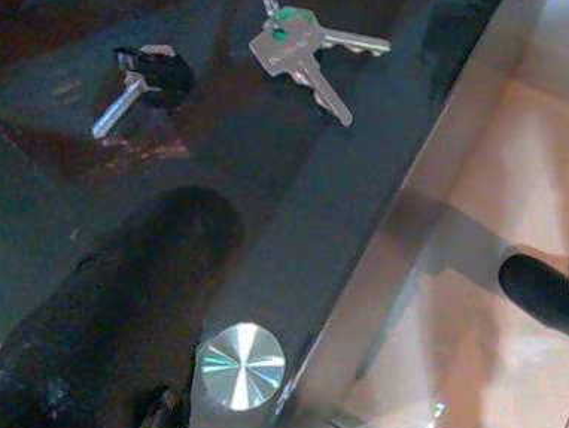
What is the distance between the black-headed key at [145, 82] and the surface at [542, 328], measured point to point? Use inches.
Close to 24.2 in.
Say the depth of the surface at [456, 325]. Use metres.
Roughly 0.720 m.
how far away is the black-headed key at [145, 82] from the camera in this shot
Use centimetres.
It's 24.6 cm away.
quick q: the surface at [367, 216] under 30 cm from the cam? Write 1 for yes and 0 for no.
1
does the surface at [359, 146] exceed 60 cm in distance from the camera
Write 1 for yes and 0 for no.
0
